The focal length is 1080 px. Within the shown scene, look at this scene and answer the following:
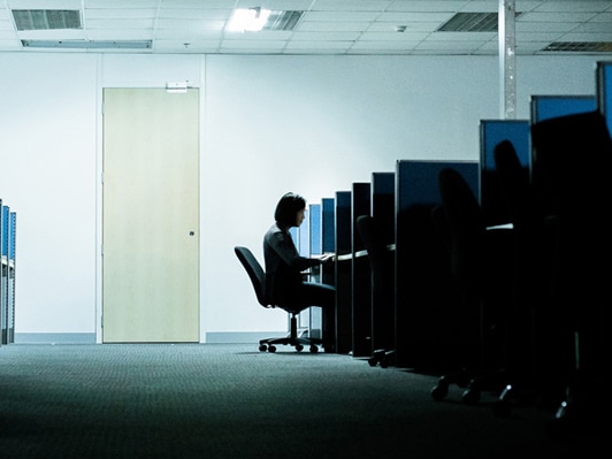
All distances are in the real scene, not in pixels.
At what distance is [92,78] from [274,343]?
3765 mm

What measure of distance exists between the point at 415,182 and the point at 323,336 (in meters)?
2.66

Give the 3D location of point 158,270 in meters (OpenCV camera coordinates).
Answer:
(-1.43, 0.40, 10.47)

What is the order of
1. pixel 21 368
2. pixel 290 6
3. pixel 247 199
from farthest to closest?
pixel 247 199, pixel 290 6, pixel 21 368

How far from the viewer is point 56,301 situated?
1040 cm

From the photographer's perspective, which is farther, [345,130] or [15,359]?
[345,130]

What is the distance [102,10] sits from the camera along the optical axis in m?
9.06

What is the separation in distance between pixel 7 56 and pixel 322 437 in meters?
8.34

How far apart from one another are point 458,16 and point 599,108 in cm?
614

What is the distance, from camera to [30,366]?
6.14 metres

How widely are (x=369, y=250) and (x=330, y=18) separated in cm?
398

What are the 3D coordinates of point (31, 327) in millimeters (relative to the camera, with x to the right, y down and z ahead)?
(-2639, 941, 10355)

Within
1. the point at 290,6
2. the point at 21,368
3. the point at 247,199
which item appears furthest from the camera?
the point at 247,199

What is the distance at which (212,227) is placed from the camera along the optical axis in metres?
10.6

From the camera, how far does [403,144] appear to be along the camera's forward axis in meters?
10.9

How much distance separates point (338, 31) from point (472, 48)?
1602 millimetres

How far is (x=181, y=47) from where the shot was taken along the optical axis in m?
10.4

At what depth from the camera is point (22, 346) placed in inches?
360

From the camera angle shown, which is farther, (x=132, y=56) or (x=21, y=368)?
(x=132, y=56)

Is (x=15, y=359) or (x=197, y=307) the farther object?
(x=197, y=307)

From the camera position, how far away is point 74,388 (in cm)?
457

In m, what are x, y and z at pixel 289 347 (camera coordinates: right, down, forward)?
(-0.14, 0.99, 9.12)

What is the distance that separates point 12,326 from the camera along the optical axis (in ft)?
32.7
